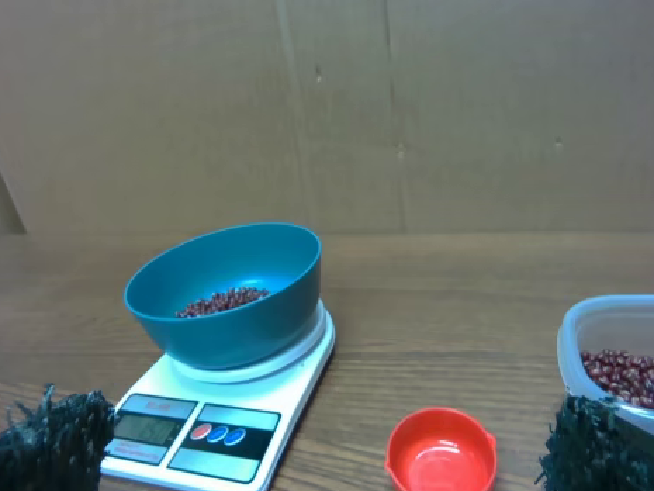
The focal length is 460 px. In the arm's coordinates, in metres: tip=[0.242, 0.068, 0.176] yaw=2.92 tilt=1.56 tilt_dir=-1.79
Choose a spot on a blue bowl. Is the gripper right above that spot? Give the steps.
Blue bowl: pixel (262, 255)
Going straight down, the gripper lands: below the image
Error right in the image ≈ -0.095 m
Error up in the image ≈ 0.348 m
Image right, in the arm's axes = (cos(yaw), sin(yaw)) = (cos(2.92), sin(2.92)) = (-0.976, 0.220)
Image up, in the arm's axes = (-sin(yaw), cos(yaw)) = (-0.220, -0.976)
Move = error right × image right + error up × image up = -0.095 × (-0.976, 0.220) + 0.348 × (-0.220, -0.976) = (0.016, -0.361) m
Goal = tip + move = (0.242, 0.068) + (0.016, -0.361) = (0.258, -0.293) m
Distance to move = √(0.016² + (-0.361)²) = 0.361 m
Lined up (within 0.02 m)? 0.361 ≥ 0.02, so no
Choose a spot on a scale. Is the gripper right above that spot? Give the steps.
Scale: pixel (206, 421)
Going straight down, the gripper lands: below the image
Error right in the image ≈ -0.124 m
Error up in the image ≈ 0.181 m
Image right, in the arm's axes = (cos(yaw), sin(yaw)) = (cos(2.92), sin(2.92)) = (-0.976, 0.220)
Image up, in the arm's axes = (-sin(yaw), cos(yaw)) = (-0.220, -0.976)
Move = error right × image right + error up × image up = -0.124 × (-0.976, 0.220) + 0.181 × (-0.220, -0.976) = (0.081, -0.204) m
Goal = tip + move = (0.242, 0.068) + (0.081, -0.204) = (0.323, -0.136) m
Distance to move = √(0.081² + (-0.204)²) = 0.219 m
Lined up (within 0.02 m)? 0.219 ≥ 0.02, so no
